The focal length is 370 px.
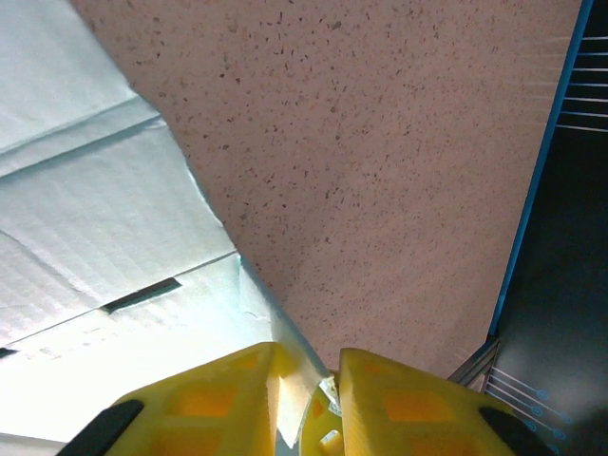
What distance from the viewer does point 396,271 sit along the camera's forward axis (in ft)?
1.082

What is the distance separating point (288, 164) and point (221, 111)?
5.1 cm

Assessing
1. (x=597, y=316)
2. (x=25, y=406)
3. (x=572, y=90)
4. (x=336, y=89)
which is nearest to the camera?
(x=25, y=406)

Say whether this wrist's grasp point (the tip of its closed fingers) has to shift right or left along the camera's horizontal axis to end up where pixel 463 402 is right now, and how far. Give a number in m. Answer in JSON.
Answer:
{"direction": "right", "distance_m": 0.026}

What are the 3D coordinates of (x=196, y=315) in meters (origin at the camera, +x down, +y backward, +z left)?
(0.047, -0.195, 0.057)

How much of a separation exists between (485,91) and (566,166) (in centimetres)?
28.0

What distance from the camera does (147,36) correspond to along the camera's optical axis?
142 mm

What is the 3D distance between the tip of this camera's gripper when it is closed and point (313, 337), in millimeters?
191

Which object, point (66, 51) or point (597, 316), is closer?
point (66, 51)

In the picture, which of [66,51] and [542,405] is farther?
[542,405]

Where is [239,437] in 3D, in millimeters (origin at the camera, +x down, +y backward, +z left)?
(31, -54, 9)

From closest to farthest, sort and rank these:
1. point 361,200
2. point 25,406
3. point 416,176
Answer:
point 25,406 → point 361,200 → point 416,176

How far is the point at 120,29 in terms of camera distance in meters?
0.135

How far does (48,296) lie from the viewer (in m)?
0.144

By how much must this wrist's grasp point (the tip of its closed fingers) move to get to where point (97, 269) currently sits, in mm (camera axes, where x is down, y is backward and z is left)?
(-17, -61, 88)

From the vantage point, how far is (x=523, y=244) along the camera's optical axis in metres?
0.584

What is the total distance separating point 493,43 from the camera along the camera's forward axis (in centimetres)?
31.8

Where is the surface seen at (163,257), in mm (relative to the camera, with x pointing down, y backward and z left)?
(14, -173, 66)

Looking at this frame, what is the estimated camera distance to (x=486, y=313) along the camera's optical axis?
55.8cm

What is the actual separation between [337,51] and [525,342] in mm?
611

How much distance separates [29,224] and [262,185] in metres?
0.105

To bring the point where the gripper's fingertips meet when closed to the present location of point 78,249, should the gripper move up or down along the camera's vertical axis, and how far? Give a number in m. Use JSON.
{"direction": "up", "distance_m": 0.025}

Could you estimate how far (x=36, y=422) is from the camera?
15.8cm

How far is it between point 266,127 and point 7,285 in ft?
0.422

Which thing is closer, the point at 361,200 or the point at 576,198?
the point at 361,200

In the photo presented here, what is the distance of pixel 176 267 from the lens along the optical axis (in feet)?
0.587

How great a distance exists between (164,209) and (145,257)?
0.93 inches
